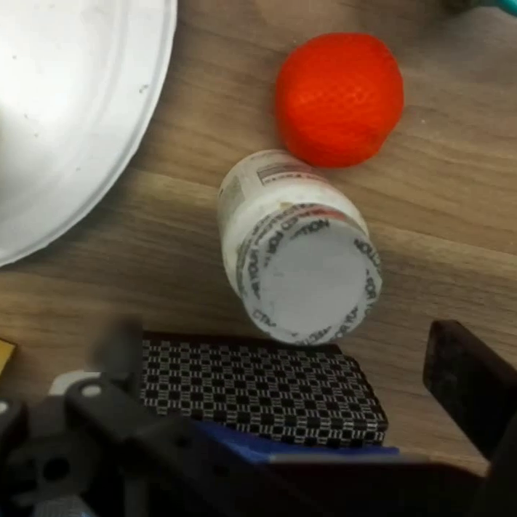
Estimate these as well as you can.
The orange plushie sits 17 centimetres from the camera.
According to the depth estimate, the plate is 21 centimetres from the camera.
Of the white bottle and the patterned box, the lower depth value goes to the white bottle.
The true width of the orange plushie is 4 centimetres.
